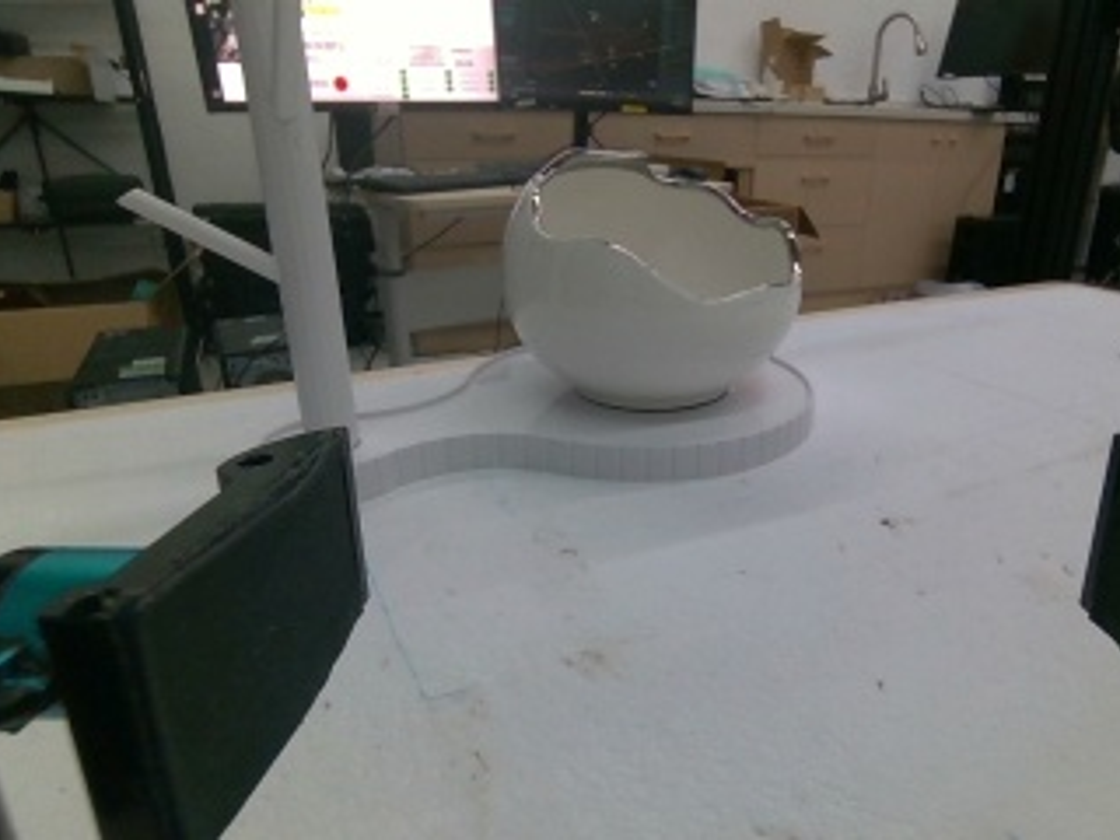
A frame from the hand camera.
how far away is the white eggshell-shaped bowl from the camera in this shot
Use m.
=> 0.29 m
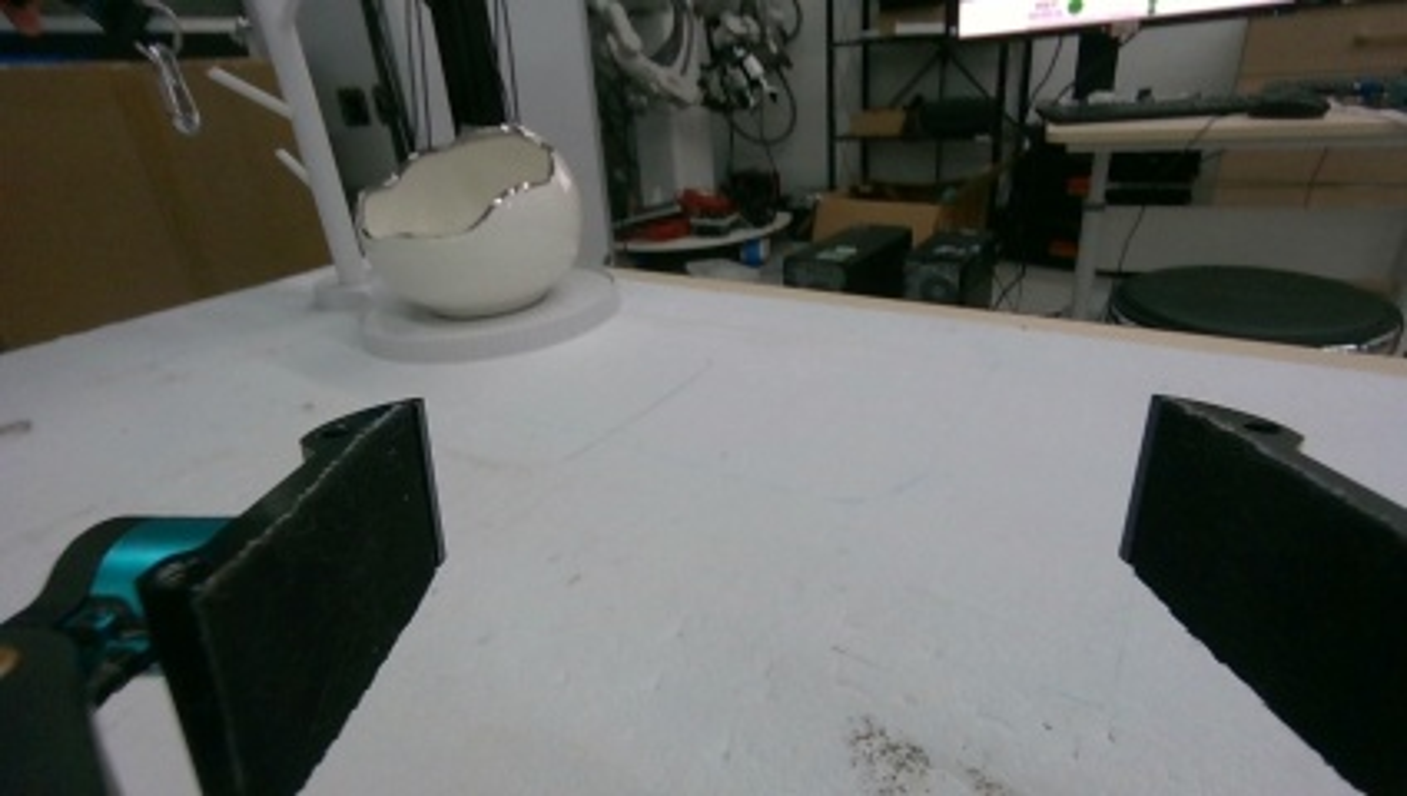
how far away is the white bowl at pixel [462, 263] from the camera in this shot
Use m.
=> 0.40 m
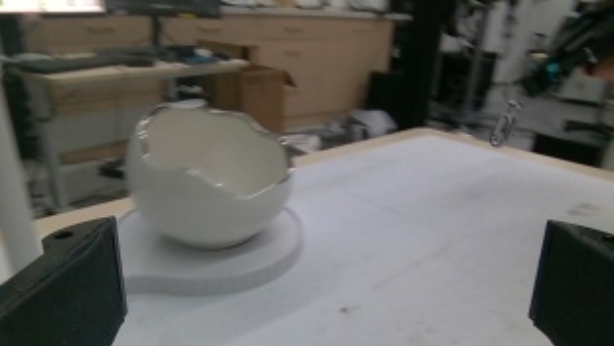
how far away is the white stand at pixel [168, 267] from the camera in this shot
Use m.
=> 0.32 m
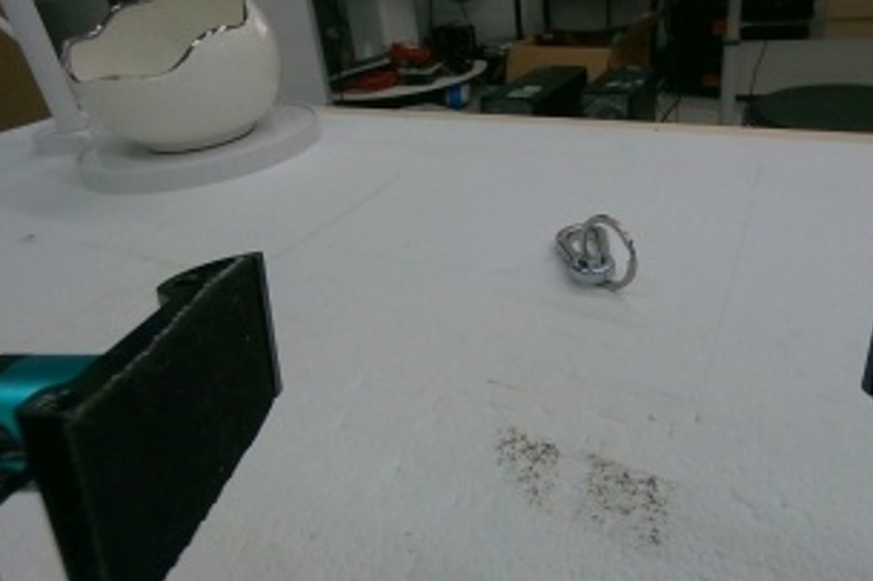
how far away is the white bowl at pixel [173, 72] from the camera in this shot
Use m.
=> 0.37 m
